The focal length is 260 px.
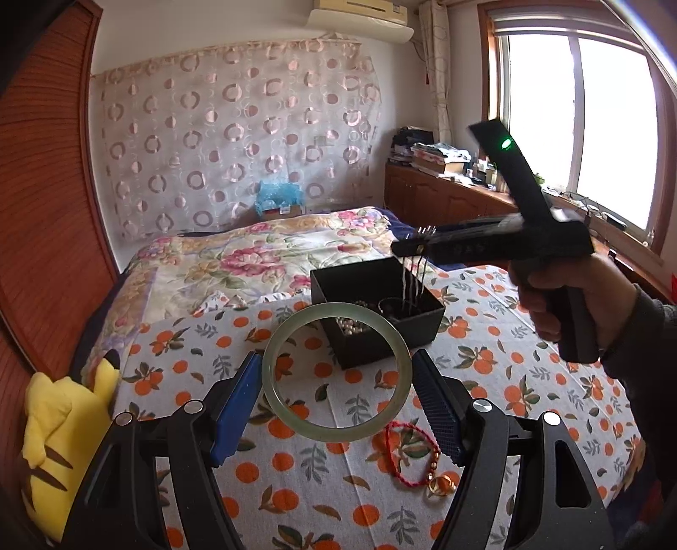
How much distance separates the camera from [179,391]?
0.238 meters

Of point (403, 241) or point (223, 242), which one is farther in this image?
point (223, 242)

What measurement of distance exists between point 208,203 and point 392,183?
1.572m

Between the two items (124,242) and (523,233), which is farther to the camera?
(124,242)

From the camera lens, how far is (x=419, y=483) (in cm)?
17.1

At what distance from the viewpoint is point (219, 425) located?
0.210ft

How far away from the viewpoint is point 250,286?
907 millimetres

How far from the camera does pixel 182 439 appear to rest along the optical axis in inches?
2.09

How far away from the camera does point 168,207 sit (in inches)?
64.93

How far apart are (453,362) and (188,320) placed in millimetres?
366

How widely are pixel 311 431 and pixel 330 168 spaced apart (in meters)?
2.167

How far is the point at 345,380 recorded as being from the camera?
0.270 metres

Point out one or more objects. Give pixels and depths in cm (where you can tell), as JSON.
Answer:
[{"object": "pale green jade bangle", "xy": [338, 308]}, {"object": "gold ring", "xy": [442, 487]}, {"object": "yellow plush toy", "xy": [63, 432]}, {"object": "orange-print cloth", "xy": [296, 478], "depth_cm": 17.7}, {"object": "box", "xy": [423, 326], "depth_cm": 28.4}, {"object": "red string bracelet", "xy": [406, 459]}]

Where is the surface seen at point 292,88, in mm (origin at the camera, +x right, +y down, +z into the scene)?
(-348, -1517, 1533)

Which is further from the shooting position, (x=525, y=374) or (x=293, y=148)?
(x=293, y=148)

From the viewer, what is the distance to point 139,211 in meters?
1.548

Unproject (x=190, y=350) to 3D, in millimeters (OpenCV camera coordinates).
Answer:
(-191, 80, 291)

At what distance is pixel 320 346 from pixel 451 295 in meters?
0.231
